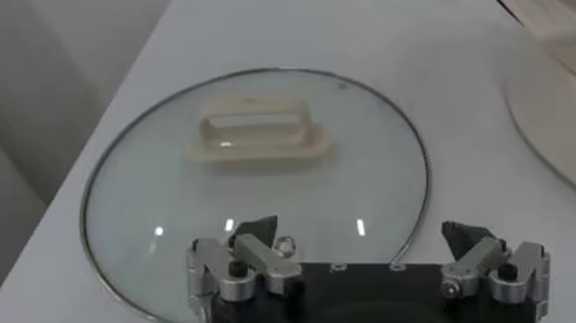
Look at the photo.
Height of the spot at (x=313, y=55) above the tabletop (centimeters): 0
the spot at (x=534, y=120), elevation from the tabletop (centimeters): 3
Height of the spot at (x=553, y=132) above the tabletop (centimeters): 3
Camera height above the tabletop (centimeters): 25
